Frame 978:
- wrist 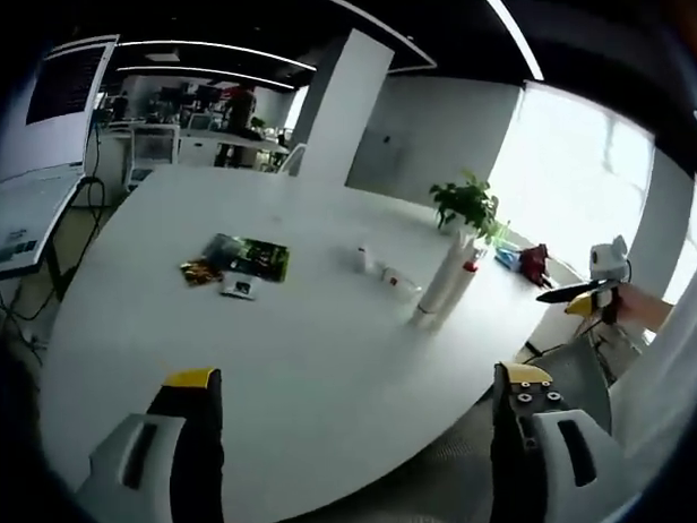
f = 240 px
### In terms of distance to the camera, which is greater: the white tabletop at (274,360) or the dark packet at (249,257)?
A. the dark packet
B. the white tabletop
A

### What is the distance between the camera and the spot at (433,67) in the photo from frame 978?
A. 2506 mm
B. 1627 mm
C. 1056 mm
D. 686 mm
A

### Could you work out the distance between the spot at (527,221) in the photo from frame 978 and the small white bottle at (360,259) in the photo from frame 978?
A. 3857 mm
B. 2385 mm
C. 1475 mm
B

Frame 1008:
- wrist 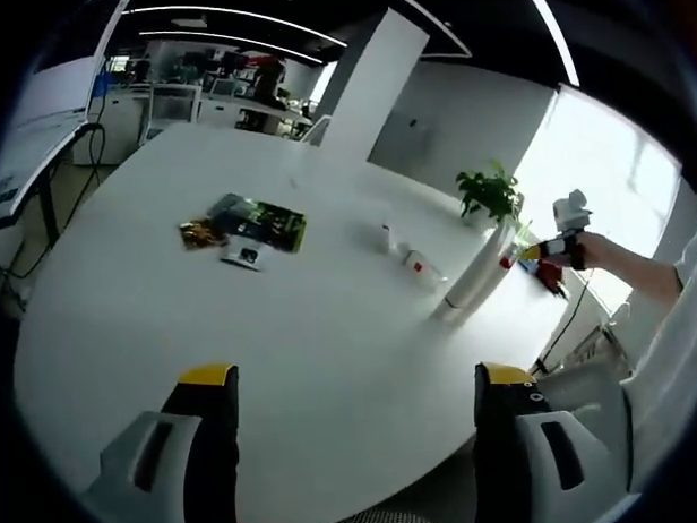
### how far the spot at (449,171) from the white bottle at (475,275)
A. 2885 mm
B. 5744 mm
A

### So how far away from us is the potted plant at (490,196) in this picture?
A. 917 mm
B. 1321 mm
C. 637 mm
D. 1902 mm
A

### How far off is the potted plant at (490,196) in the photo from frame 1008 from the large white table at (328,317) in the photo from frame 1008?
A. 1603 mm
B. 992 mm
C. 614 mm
B

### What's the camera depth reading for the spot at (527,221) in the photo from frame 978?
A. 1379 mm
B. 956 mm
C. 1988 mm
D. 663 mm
C

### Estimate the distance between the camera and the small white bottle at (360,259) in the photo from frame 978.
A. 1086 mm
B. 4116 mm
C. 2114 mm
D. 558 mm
D

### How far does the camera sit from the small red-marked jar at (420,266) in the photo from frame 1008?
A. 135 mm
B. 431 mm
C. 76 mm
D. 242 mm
B

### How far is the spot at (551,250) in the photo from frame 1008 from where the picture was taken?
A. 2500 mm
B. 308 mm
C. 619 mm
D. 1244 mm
B

